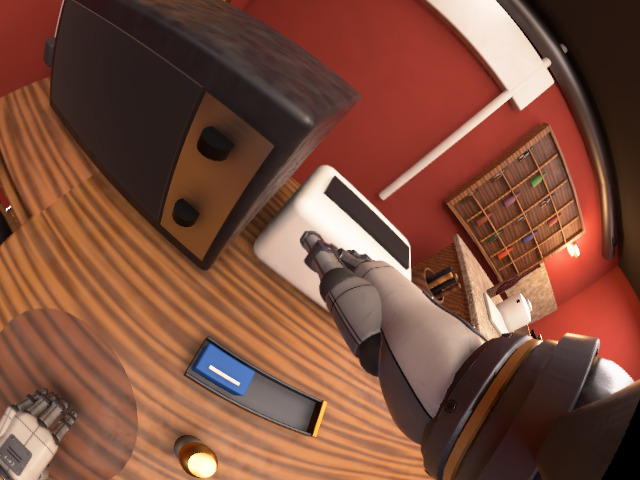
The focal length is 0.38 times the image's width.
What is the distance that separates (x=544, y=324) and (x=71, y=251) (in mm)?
4173

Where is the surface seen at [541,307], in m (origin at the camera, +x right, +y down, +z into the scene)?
(2.885, 0.879, 2.160)

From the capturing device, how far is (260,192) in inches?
12.09

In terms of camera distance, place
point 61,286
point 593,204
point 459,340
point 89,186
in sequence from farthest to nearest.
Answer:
point 593,204
point 89,186
point 61,286
point 459,340

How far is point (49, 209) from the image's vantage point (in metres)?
0.265

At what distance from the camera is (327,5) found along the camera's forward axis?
121.0 centimetres

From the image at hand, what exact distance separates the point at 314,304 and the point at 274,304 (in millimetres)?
118

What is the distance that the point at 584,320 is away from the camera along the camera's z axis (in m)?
1.642

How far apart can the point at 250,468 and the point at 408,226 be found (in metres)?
2.194

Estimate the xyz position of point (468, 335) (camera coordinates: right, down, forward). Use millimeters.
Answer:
(51, 33, 68)

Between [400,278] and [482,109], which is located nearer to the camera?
[400,278]

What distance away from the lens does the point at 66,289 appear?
24.8cm

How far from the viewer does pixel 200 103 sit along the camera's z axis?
0.787ft

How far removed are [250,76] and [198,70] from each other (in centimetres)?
7.3

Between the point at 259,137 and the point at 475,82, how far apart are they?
1.904m

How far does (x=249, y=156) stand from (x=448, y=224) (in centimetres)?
219.3

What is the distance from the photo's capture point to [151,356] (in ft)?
1.013

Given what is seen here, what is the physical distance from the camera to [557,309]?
2118 millimetres

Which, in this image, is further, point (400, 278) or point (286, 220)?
point (286, 220)

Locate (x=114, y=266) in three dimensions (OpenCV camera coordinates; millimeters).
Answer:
(-378, 49, 335)

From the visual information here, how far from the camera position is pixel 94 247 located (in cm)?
31.9

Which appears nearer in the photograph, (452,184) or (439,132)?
(439,132)

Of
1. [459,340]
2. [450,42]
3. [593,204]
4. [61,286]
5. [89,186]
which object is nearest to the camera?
[459,340]
